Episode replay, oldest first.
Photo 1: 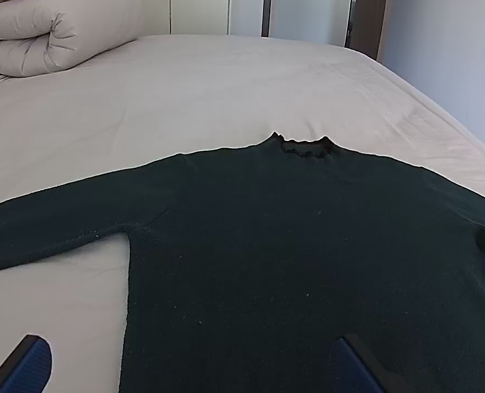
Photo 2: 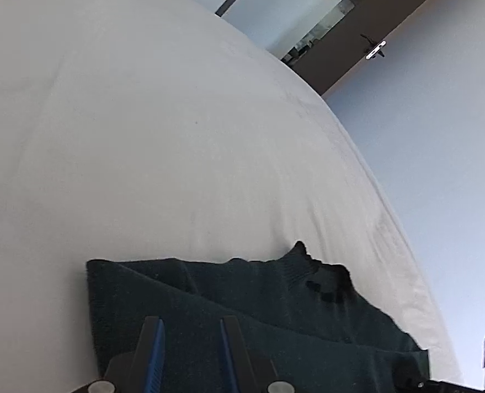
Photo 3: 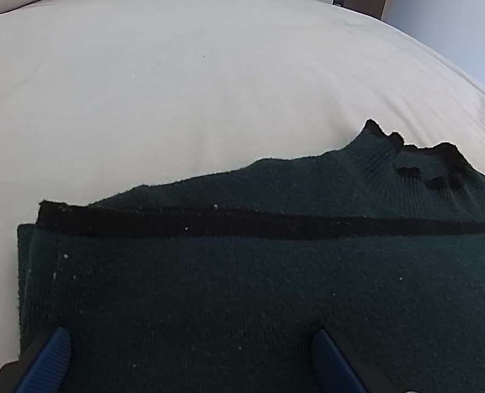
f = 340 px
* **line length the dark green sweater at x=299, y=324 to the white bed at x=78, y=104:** 8 inches
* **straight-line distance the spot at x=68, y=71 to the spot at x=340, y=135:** 9 inches
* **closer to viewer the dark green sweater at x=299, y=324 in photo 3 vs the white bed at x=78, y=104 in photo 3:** the dark green sweater
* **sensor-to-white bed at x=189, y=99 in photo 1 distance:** 29 inches
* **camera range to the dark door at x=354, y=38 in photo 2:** 83 inches
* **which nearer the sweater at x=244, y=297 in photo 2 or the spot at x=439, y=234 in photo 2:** the sweater at x=244, y=297 in photo 2
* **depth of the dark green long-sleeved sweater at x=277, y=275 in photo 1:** 13 inches
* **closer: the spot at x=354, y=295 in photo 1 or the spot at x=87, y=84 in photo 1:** the spot at x=354, y=295 in photo 1
